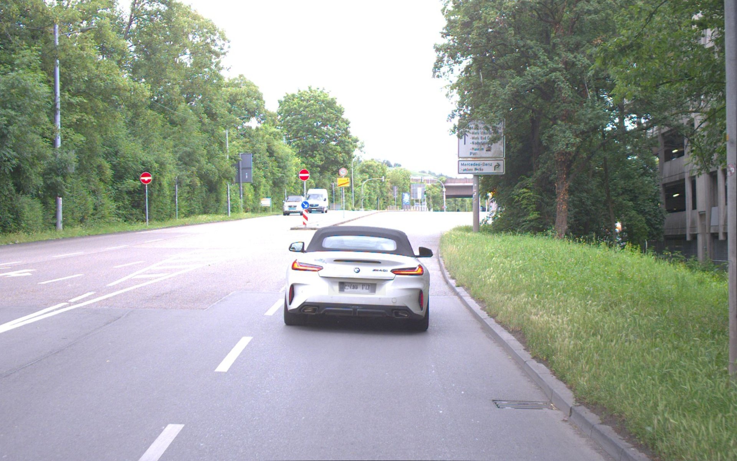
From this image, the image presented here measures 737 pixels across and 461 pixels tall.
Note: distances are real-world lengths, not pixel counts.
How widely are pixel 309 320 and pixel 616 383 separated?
6.88m

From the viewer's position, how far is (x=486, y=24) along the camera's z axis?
43.1m

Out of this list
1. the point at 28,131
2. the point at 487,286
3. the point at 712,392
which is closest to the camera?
the point at 712,392

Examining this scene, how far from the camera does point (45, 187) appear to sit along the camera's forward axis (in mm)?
50214

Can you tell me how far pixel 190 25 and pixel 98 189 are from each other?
20.5 metres

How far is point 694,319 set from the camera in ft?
55.5

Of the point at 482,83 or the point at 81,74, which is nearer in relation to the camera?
the point at 482,83

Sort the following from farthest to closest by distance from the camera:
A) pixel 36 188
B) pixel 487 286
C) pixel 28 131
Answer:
pixel 36 188, pixel 28 131, pixel 487 286

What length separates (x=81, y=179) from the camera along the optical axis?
168ft

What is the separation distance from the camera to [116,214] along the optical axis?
60.3 metres

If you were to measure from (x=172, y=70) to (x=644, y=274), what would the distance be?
5702cm

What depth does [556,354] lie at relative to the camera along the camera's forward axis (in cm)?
1320

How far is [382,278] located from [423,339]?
937 millimetres

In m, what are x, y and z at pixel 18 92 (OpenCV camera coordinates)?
(-11.12, -4.25, 42.12)

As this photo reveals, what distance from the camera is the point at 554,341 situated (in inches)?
560

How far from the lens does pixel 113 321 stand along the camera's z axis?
16776 millimetres

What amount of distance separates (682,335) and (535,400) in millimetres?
3232

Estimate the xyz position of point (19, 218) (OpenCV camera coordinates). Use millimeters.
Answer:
(-12193, -256, 46297)

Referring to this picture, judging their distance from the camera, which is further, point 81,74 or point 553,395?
point 81,74

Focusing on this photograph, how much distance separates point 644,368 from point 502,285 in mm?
11239

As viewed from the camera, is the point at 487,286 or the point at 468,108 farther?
the point at 468,108

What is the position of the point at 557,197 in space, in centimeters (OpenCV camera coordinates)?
(776, -115, 5331)

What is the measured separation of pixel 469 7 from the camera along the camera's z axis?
44.7 meters
